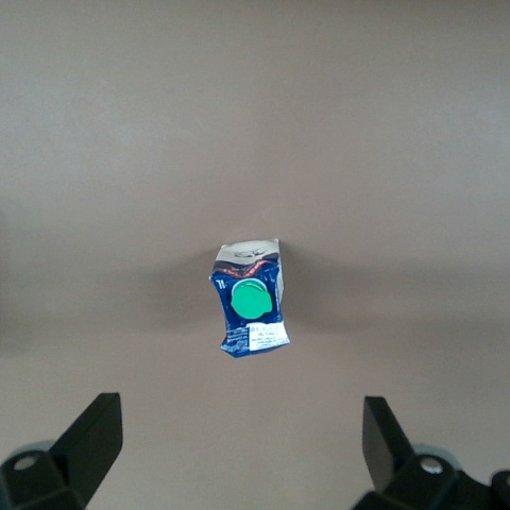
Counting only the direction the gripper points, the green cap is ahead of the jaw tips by 18.5 cm.
